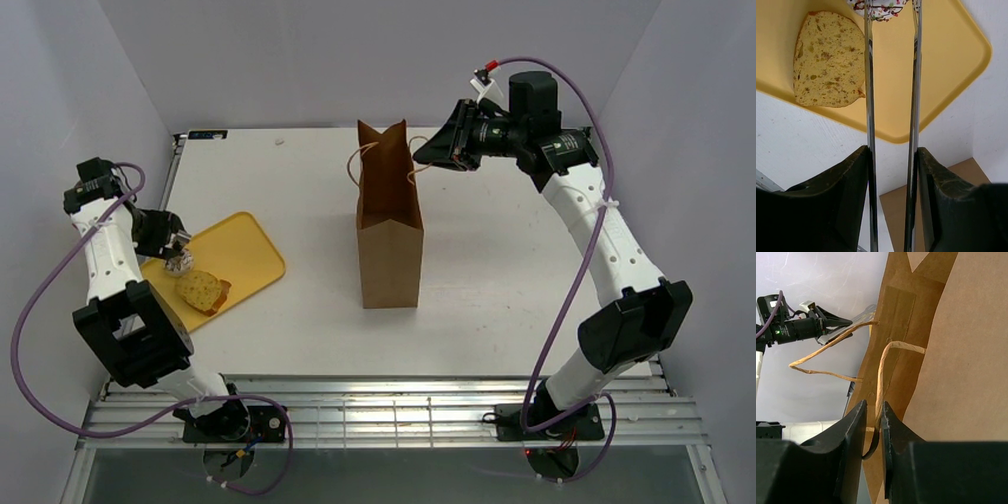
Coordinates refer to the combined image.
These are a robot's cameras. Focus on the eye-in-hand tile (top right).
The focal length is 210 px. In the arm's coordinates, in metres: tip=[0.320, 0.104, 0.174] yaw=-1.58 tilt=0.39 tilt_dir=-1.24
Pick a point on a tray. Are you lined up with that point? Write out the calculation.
Tray: at (946, 57)
Where the gripper would land: (855, 68)
Gap right in the image ≈ 0.135 m
Gap up in the image ≈ -0.017 m, after correcting for the viewing angle (in raw pixels, the point is above the landing spot)
Image right, in the arm's axes = (cos(yaw), sin(yaw)) = (cos(-1.58), sin(-1.58)) = (-0.009, -1.000)
Image up, in the arm's axes = (-sin(yaw), cos(yaw)) = (1.000, -0.009)
Move = gap right * image right + gap up * image up = 0.135 * (-0.009, -1.000) + (-0.017) * (1.000, -0.009) = (-0.018, -0.135) m
Goal = tip + move = (0.320, 0.104) + (-0.018, -0.135) = (0.302, -0.031) m
Length of the move = sqrt((-0.018)^2 + (-0.135)^2) = 0.136 m
Lined up (within 0.02 m)? 0.136 >= 0.02, so no
